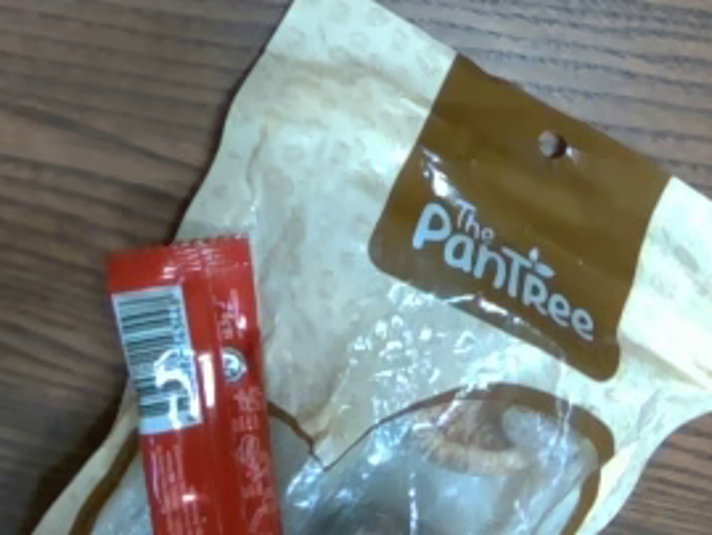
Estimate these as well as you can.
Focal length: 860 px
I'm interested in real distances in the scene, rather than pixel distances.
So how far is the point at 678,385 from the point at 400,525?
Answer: Around 8.1 centimeters
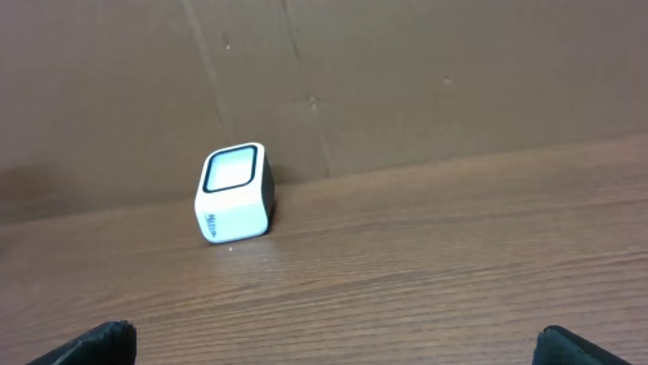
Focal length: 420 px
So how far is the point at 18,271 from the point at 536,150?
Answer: Around 76.8 centimeters
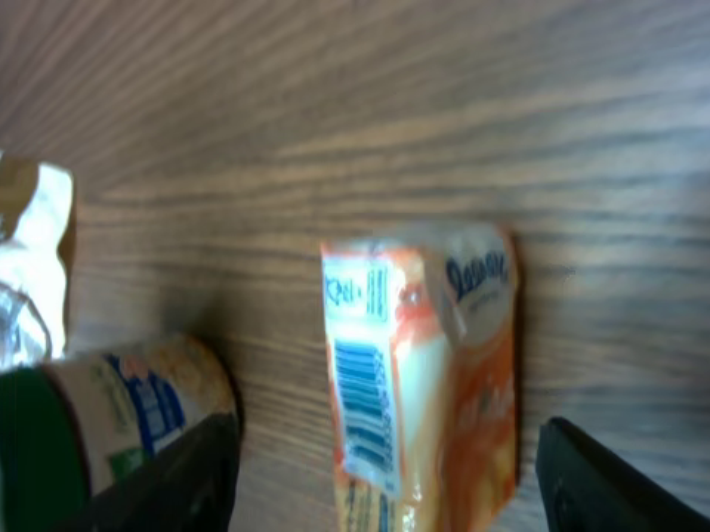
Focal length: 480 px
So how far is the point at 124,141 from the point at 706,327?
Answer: Around 25.0 centimeters
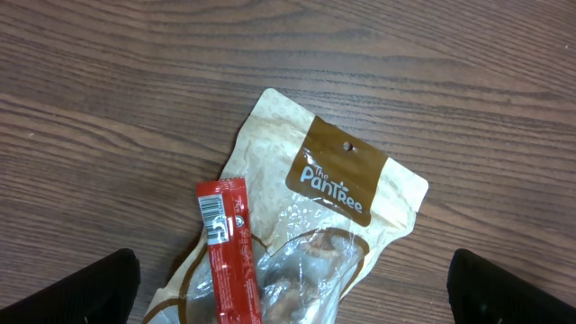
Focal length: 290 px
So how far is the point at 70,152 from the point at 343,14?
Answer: Around 22.9 centimeters
